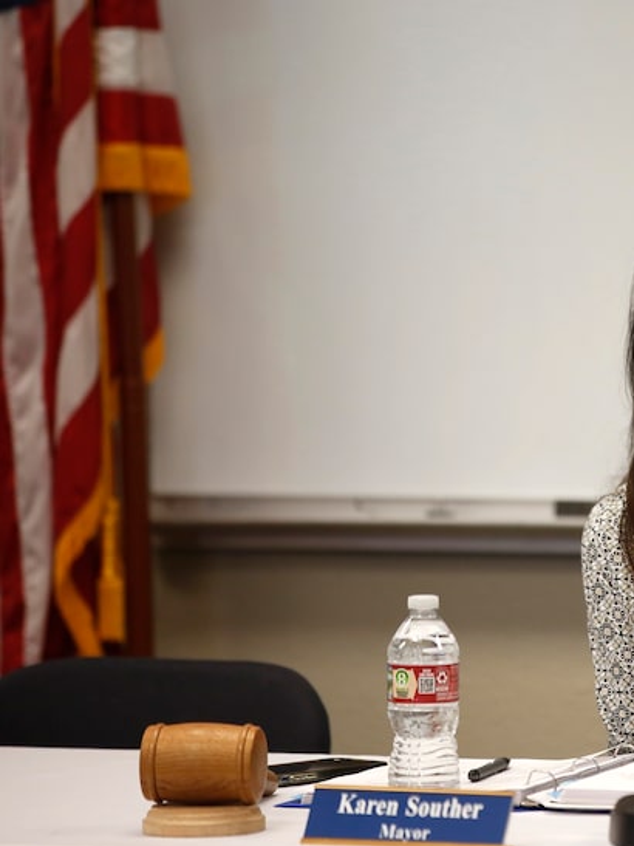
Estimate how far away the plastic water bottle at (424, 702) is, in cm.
733.0
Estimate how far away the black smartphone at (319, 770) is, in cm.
741.8
